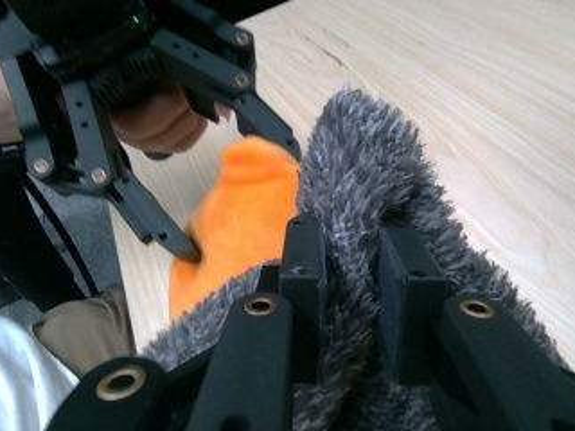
Work out how far the point at (284, 142) is from the camera's viewpoint. I need it in millimeters. Answer in a sentence.

Its depth is about 155 millimeters.

Which is closer: the point at (536, 180), the point at (518, 33)? Answer in a sentence.

The point at (536, 180) is in front.

Depth estimate for the point at (514, 56), please. I need it in millimeters. Tell me briefly.

350 millimeters, roughly.

Which of the point at (309, 318) and the point at (8, 130) is at the greater distance from the camera? Answer in a sentence.

That would be the point at (8, 130).

Quick one: depth of the point at (442, 88)? I need it in millimeters. Tell me briefly.

Maybe 343 millimeters.

